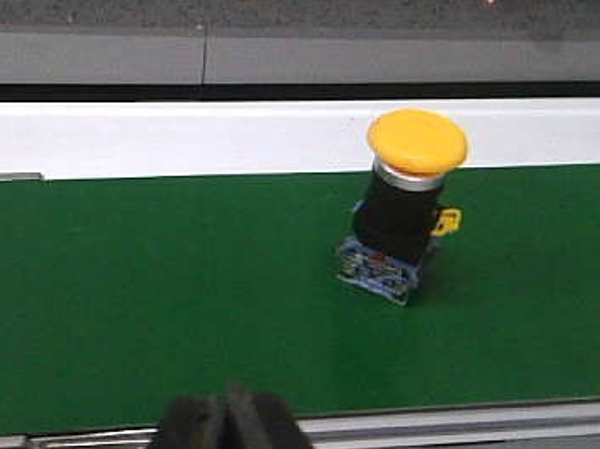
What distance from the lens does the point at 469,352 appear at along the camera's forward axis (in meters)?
0.346

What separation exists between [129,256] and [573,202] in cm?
22.3

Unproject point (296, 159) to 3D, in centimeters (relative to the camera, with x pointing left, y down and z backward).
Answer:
(0.2, -4.3, -55.7)

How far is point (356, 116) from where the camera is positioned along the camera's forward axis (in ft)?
1.989

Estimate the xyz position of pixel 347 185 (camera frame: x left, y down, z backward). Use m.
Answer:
(-0.024, -0.020, -0.424)

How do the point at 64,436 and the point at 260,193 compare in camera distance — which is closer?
the point at 64,436

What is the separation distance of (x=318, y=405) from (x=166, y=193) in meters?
0.140

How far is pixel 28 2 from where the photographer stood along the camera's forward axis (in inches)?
20.65

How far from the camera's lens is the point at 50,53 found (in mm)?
559

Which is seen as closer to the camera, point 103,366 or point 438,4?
point 103,366

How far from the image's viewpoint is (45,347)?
1.049 feet

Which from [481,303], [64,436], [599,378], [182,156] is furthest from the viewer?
[182,156]

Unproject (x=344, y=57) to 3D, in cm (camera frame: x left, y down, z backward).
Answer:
(-3.1, -11.8, -60.6)

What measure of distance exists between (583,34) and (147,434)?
458 mm

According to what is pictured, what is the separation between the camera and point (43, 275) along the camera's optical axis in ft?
1.149

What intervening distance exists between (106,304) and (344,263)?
10.3 centimetres

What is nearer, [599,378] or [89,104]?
[599,378]

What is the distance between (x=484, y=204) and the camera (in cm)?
42.5

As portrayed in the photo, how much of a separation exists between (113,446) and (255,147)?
11.83 inches

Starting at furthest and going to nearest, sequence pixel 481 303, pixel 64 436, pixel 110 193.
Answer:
pixel 110 193, pixel 481 303, pixel 64 436

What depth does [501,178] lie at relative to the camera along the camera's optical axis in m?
0.444

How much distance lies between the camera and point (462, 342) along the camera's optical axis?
35.0cm

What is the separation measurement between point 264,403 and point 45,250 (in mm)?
272
